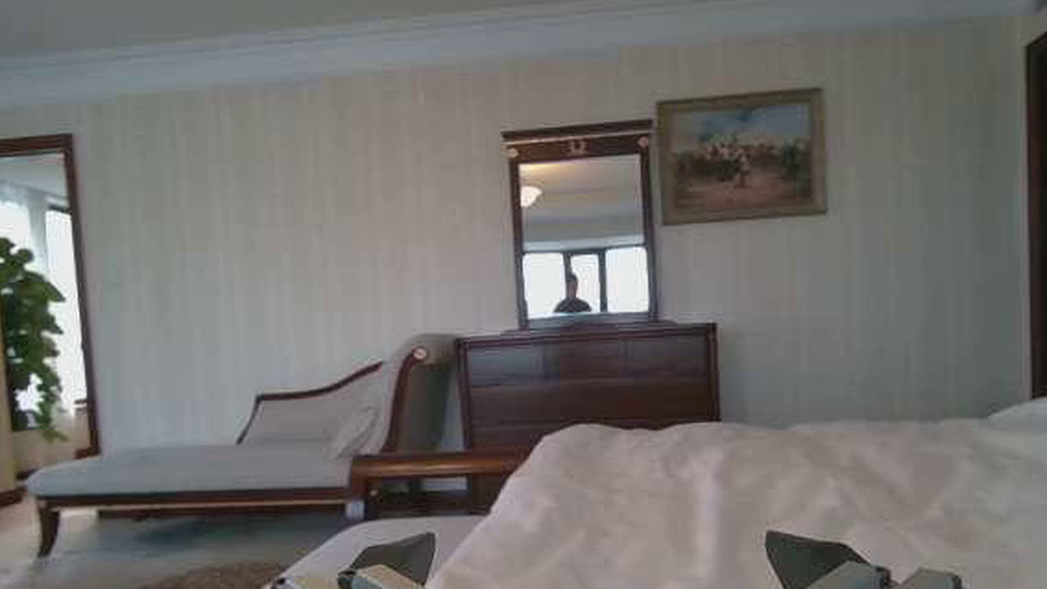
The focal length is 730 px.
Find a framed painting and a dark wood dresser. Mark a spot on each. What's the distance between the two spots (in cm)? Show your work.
Framed painting: pixel (741, 157), depth ≈ 359.5 cm
Dark wood dresser: pixel (541, 381), depth ≈ 327.0 cm
Difference in the image plane ≈ 147.6 cm
Depth difference = 359.5 - 327.0 = 32.5 cm
Straight-line distance = sqrt(difference in the image plane^2 + depth difference^2) = sqrt(147.6^2 + 32.5^2) = 151.1 cm
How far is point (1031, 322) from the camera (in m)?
3.474
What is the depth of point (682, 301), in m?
3.668
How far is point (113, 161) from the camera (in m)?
3.850
